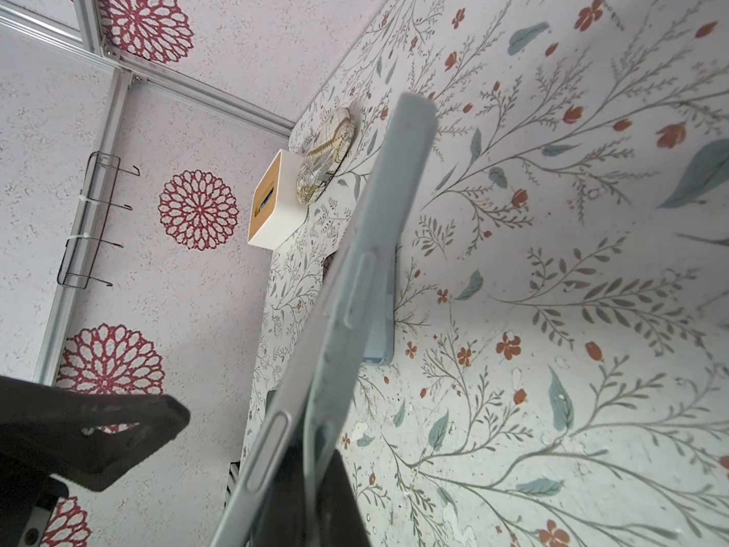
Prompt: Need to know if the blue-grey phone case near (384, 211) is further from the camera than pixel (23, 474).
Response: no

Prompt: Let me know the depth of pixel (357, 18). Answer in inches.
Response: ~22.2 inches

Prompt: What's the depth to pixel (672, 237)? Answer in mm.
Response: ~184 millimetres

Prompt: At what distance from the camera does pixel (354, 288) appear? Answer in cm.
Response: ~8.3 centimetres

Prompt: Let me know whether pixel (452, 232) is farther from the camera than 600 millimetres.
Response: no

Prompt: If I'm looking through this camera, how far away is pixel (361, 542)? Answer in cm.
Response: ~6.4 centimetres

